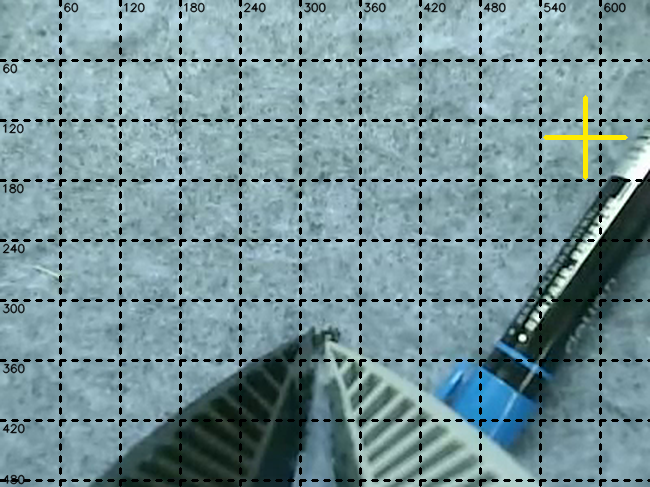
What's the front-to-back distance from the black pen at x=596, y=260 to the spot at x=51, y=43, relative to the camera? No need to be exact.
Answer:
The front-to-back separation from the black pen at x=596, y=260 back to the spot at x=51, y=43 is 2 cm.
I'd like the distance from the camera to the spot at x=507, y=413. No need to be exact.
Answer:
The distance between the camera and the spot at x=507, y=413 comes out to 12 cm.
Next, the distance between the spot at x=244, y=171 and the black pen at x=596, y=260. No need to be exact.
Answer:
The estimated distance from the black pen at x=596, y=260 to the spot at x=244, y=171 is 7 cm.
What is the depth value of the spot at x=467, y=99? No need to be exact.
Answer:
The estimated depth of the spot at x=467, y=99 from the camera is 14 cm.
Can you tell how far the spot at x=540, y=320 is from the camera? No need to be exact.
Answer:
The estimated depth of the spot at x=540, y=320 from the camera is 12 cm.
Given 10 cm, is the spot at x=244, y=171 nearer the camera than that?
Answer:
no
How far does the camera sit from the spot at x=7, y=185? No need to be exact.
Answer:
Measured from the camera, the spot at x=7, y=185 is 15 cm away.
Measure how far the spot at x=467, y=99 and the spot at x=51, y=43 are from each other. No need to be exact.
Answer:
The estimated distance from the spot at x=51, y=43 to the spot at x=467, y=99 is 8 cm.
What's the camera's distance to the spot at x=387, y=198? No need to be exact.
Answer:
Seen from the camera, the spot at x=387, y=198 lies at a depth of 14 cm.
